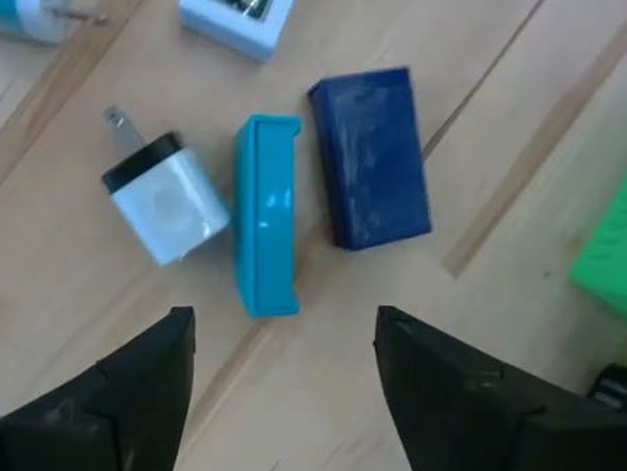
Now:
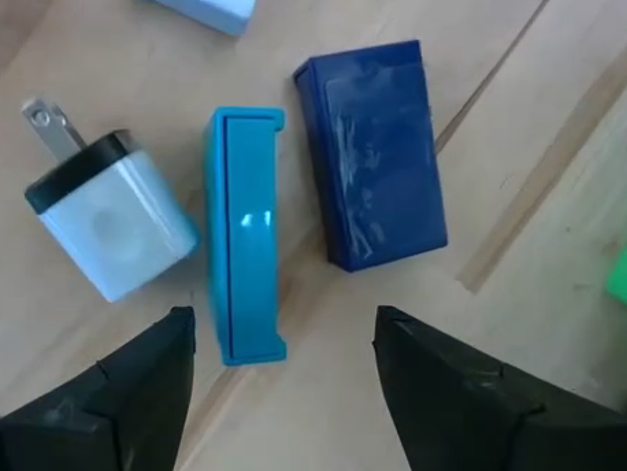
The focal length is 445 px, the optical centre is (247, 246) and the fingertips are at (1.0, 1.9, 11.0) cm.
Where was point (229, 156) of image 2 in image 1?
[259, 153]
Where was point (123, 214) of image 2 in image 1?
[174, 196]
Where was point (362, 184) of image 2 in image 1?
[361, 180]
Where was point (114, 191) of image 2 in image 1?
[167, 178]
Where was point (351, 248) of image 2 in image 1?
[352, 232]
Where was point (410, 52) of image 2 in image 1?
[400, 77]
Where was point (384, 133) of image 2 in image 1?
[379, 140]
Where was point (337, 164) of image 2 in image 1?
[341, 165]
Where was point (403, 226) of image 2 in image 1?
[395, 215]
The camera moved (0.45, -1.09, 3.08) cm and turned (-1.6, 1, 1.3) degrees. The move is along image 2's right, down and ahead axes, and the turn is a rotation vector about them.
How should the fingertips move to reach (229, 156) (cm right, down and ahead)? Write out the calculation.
Match in image 1: (259, 153)
Lens distortion: small
Without the rotation = (259, 153) rotated by (1.6, -1, -1.3) degrees = (249, 140)
Parallax in x = 249 - 229 = 20 px
Pixels from centre = 249 - 247 = 2 px
Depth = (focal length * move right - pixels from centre * move ahead) / parallax = (445 * 0.45 - 2 * 3.08) / 20 = (200.25 - 6.16) / 20 = 194.09 / 20 = 9.7 cm
Right of the camera = (x - centre x) * depth / focal length = (229 - 247) * 9.7 / 445 = -0.4 cm
Down from the camera = (y - centre y) * depth / focal length = (156 - 246) * 9.7 / 445 = -2.0 cm
Offset = (right, down, depth) - fingertips = (-0.4, -2.0, 9.7) - (1.0, 1.9, 11.0) = (-1.4, -3.9, -1.3) cm
Between the fingers? no
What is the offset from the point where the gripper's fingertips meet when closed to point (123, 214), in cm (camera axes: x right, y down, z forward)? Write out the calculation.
Match in image 1: (174, 196)
Lens distortion: small
Without the rotation = (174, 196) rotated by (1.6, -1, -1.3) degrees = (164, 185)
Parallax in x = 164 - 123 = 41 px
Pixels from centre = 164 - 247 = -83 px
Depth = (focal length * move right - pixels from centre * move ahead) / parallax = (445 * 0.45 - (-83) * 3.08) / 41 = (200.25 - (-255.64)) / 41 = 455.89 / 41 = 11.1 cm
Right of the camera = (x - centre x) * depth / focal length = (123 - 247) * 11.1 / 445 = -3.1 cm
Down from the camera = (y - centre y) * depth / focal length = (214 - 246) * 11.1 / 445 = -0.8 cm
Offset = (right, down, depth) - fingertips = (-3.1, -0.8, 11.1) - (1.0, 1.9, 11.0) = (-4.1, -2.7, 0.1) cm
Between the fingers? no
